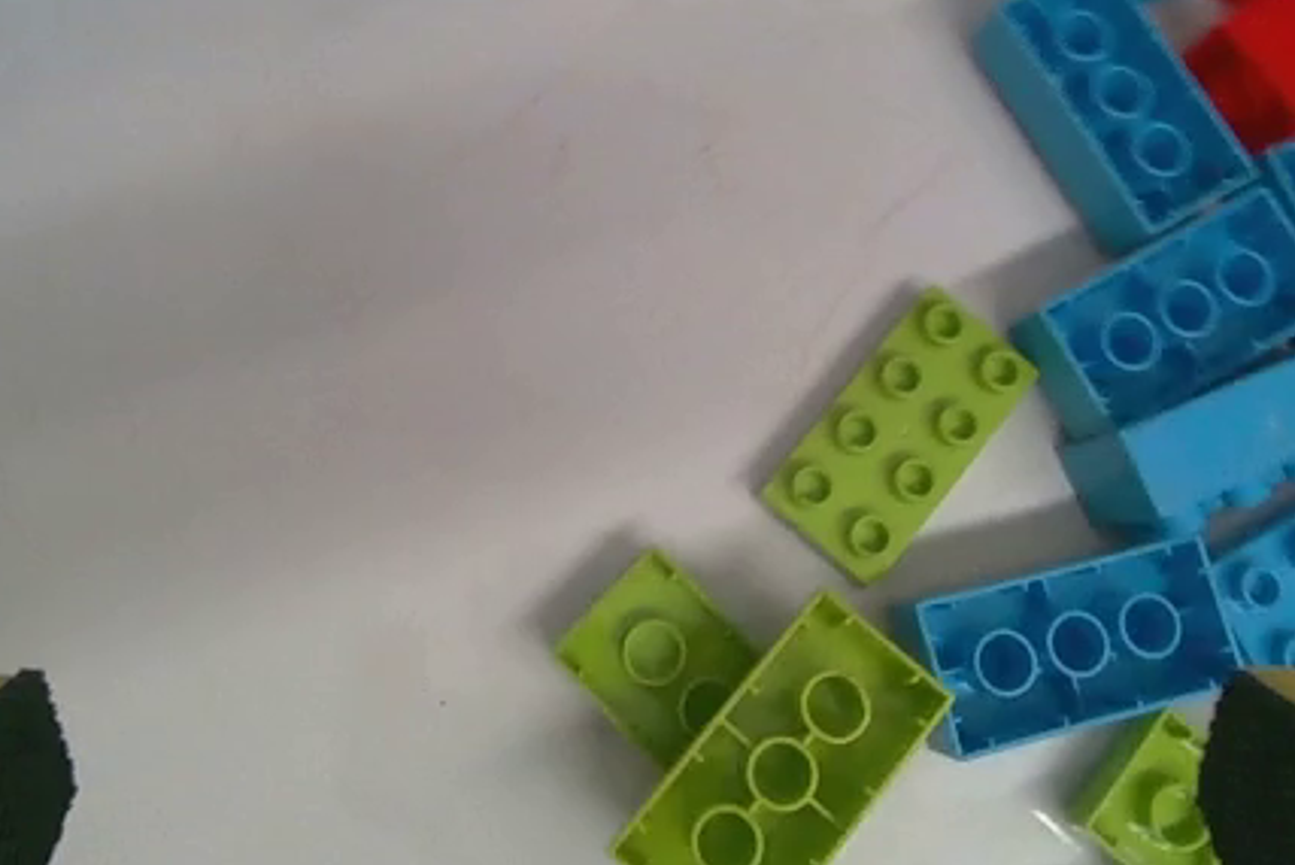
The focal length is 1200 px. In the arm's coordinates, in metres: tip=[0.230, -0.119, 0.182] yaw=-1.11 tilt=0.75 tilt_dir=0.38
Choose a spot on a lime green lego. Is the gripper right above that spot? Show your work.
Lime green lego: at (768, 790)
Where the gripper would land: (568, 682)
Gap right in the image ≈ 0.037 m
Gap up in the image ≈ -0.020 m
Image right, in the arm's axes = (cos(yaw), sin(yaw)) = (cos(-1.11), sin(-1.11)) = (0.445, -0.896)
Image up, in the arm's axes = (-sin(yaw), cos(yaw)) = (0.896, 0.445)
Move = gap right · image right + gap up · image up = 0.037 · (0.445, -0.896) + (-0.020) · (0.896, 0.445) = (-0.001, -0.042) m
Target = tip + move = (0.230, -0.119) + (-0.001, -0.042) = (0.229, -0.161) m
Length of the move = √((-0.001)² + (-0.042)²) = 0.042 m
Lined up (within 0.02 m)? 0.042 ≥ 0.02, so no
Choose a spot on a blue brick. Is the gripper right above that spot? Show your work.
Blue brick: at (1132, 144)
Where the gripper would land: (568, 682)
Gap right in the image ≈ 0.129 m
Gap up in the image ≈ 0.116 m
Image right, in the arm's axes = (cos(yaw), sin(yaw)) = (cos(-1.11), sin(-1.11)) = (0.445, -0.896)
Image up, in the arm's axes = (-sin(yaw), cos(yaw)) = (0.896, 0.445)
Move = gap right · image right + gap up · image up = 0.129 · (0.445, -0.896) + 0.116 · (0.896, 0.445) = (0.161, -0.064) m
Target = tip + move = (0.230, -0.119) + (0.161, -0.064) = (0.391, -0.183) m
Length of the move = √(0.161² + (-0.064)²) = 0.173 m
Lined up (within 0.02 m)? 0.173 ≥ 0.02, so no
